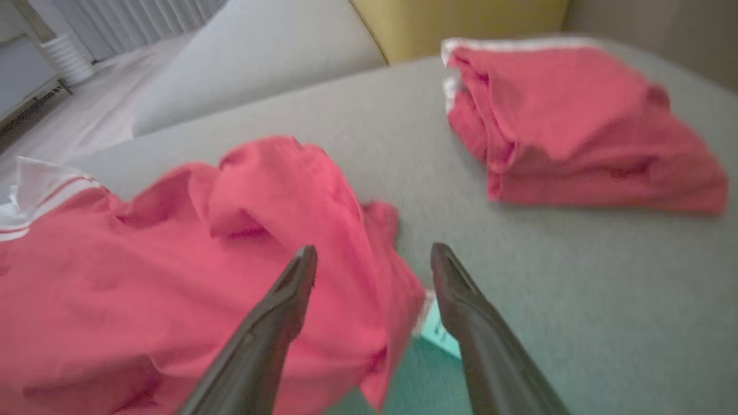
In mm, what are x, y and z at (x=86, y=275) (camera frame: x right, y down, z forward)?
(-169, 27, 163)

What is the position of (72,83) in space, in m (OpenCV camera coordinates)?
(-2.683, -1.339, 2.402)

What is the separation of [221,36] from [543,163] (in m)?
0.91

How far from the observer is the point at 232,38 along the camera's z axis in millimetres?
691

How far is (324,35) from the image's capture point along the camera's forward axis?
61.5cm

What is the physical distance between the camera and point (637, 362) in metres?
0.13

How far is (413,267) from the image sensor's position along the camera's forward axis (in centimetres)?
17.8

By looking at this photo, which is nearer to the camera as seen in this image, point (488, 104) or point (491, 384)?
point (491, 384)

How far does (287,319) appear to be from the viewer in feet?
0.27

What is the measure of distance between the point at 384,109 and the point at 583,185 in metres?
0.20

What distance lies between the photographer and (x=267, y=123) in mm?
327

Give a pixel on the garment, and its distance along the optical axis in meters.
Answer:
[172, 277], 0.154 meters

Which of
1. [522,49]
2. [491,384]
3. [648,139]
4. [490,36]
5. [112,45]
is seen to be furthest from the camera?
[112,45]

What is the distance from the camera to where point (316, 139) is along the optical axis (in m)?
0.28

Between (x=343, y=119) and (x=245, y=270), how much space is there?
0.20 meters

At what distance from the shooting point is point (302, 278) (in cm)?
9.3

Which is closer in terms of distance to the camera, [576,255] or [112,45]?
[576,255]
